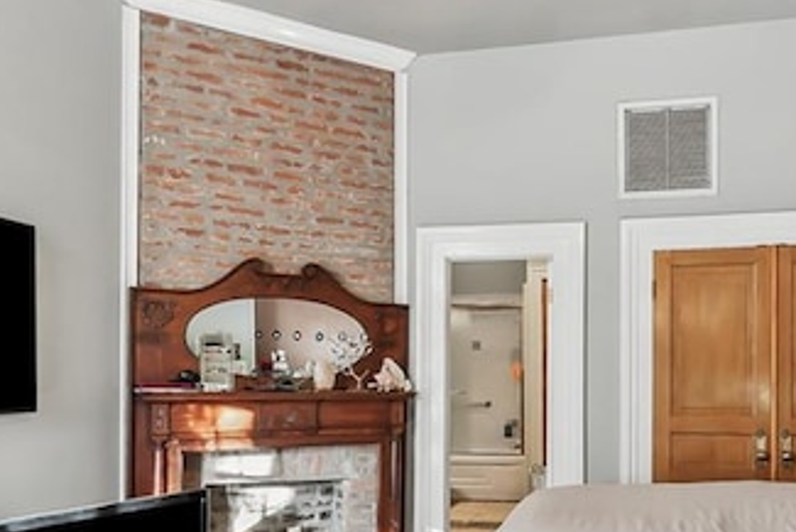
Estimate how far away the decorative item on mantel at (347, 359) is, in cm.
446.9
